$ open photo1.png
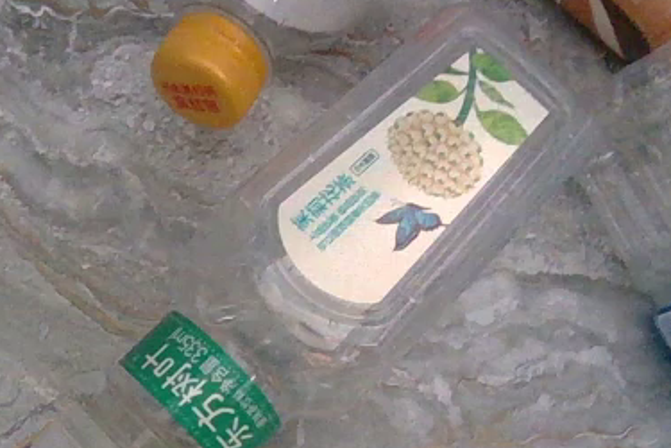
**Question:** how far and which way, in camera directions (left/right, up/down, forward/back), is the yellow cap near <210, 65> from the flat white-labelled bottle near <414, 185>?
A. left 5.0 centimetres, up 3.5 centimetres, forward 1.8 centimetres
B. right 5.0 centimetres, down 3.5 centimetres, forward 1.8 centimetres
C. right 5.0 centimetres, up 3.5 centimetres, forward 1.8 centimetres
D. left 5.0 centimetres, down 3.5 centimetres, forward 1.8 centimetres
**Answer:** A

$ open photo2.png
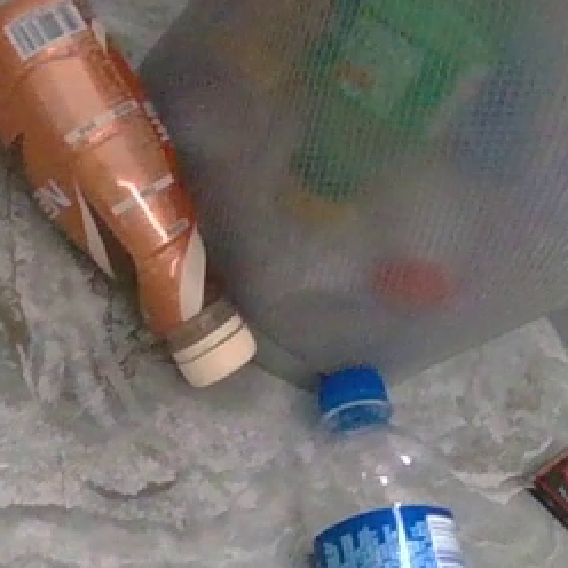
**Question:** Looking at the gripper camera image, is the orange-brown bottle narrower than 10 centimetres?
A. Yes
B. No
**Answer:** A

